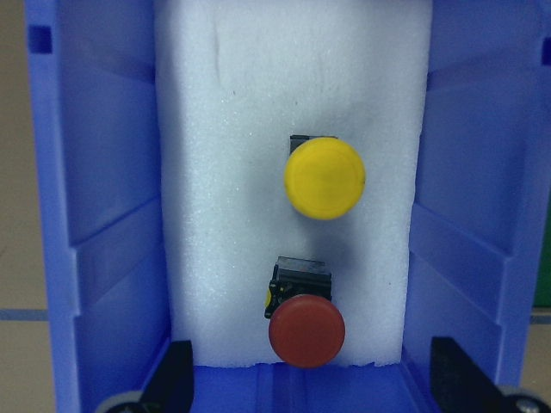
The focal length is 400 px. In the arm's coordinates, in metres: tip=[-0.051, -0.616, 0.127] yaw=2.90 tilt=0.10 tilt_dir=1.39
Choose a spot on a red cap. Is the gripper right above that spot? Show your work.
Red cap: at (306, 324)
Where the gripper would land: (304, 319)
Gap right in the picture ≈ 0.002 m
Gap up in the picture ≈ -0.003 m
Picture right, in the arm's axes = (cos(yaw), sin(yaw)) = (cos(2.90), sin(2.90)) = (-0.971, 0.239)
Picture up, in the arm's axes = (-sin(yaw), cos(yaw)) = (-0.239, -0.971)
Move = gap right × picture right + gap up × picture up = 0.002 × (-0.971, 0.239) + (-0.003) × (-0.239, -0.971) = (-0.001, 0.003) m
New position = tip + move = (-0.051, -0.616) + (-0.001, 0.003) = (-0.052, -0.613) m
Distance to move = √((-0.001)² + 0.003²) = 0.003 m
Lined up (within 0.02 m)? 0.003 < 0.02, so yes
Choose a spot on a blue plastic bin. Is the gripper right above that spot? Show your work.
Blue plastic bin: at (485, 168)
Where the gripper would land: (304, 319)
Gap right in the picture ≈ 0.085 m
Gap up in the picture ≈ 0.068 m
Picture right, in the arm's axes = (cos(yaw), sin(yaw)) = (cos(2.90), sin(2.90)) = (-0.971, 0.239)
Picture up, in the arm's axes = (-sin(yaw), cos(yaw)) = (-0.239, -0.971)
Move = gap right × picture right + gap up × picture up = 0.085 × (-0.971, 0.239) + 0.068 × (-0.239, -0.971) = (-0.099, -0.046) m
New position = tip + move = (-0.051, -0.616) + (-0.099, -0.046) = (-0.150, -0.662) m
Distance to move = √((-0.099)² + (-0.046)²) = 0.109 m
Lined up (within 0.02 m)? 0.109 ≥ 0.02, so no
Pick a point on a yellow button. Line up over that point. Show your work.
Yellow button: at (324, 171)
Where the gripper would land: (304, 319)
Gap right in the picture ≈ 0.009 m
Gap up in the picture ≈ 0.069 m
Picture right, in the arm's axes = (cos(yaw), sin(yaw)) = (cos(2.90), sin(2.90)) = (-0.971, 0.239)
Picture up, in the arm's axes = (-sin(yaw), cos(yaw)) = (-0.239, -0.971)
Move = gap right × picture right + gap up × picture up = 0.009 × (-0.971, 0.239) + 0.069 × (-0.239, -0.971) = (-0.025, -0.065) m
New position = tip + move = (-0.051, -0.616) + (-0.025, -0.065) = (-0.076, -0.681) m
Distance to move = √((-0.025)² + (-0.065)²) = 0.070 m
Already lined up (within 0.02 m)? 0.070 ≥ 0.02, so no
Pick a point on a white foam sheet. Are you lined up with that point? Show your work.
White foam sheet: at (253, 73)
Where the gripper would land: (304, 319)
Gap right in the picture ≈ -0.024 m
Gap up in the picture ≈ 0.119 m
Picture right, in the arm's axes = (cos(yaw), sin(yaw)) = (cos(2.90), sin(2.90)) = (-0.971, 0.239)
Picture up, in the arm's axes = (-sin(yaw), cos(yaw)) = (-0.239, -0.971)
Move = gap right × picture right + gap up × picture up = -0.024 × (-0.971, 0.239) + 0.119 × (-0.239, -0.971) = (-0.005, -0.121) m
New position = tip + move = (-0.051, -0.616) + (-0.005, -0.121) = (-0.056, -0.737) m
Distance to move = √((-0.005)² + (-0.121)²) = 0.121 m
Lined up (within 0.02 m)? 0.121 ≥ 0.02, so no
